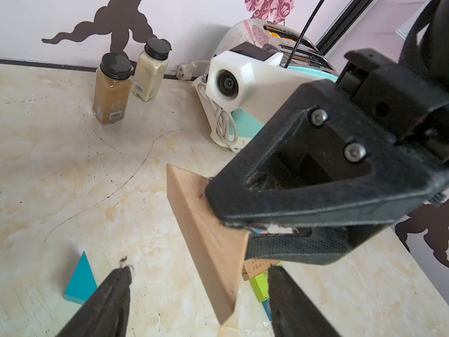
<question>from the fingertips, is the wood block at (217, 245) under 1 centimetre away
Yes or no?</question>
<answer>no</answer>
